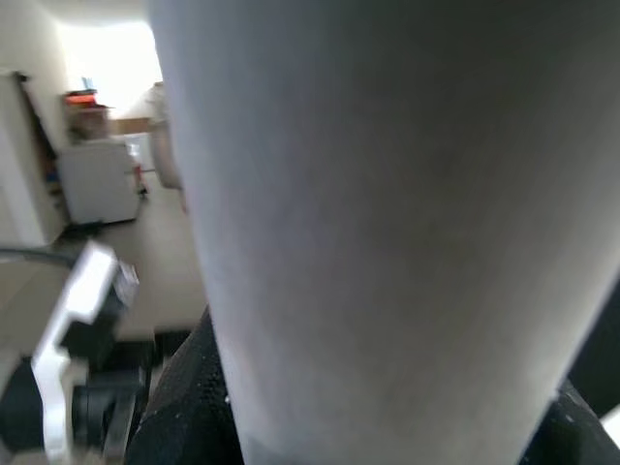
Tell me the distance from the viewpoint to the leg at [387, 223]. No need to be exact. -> ~5 cm
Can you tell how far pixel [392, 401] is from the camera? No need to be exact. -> ~6 cm
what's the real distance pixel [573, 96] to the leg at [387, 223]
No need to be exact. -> ~2 cm
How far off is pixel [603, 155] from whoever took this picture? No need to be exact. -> ~4 cm
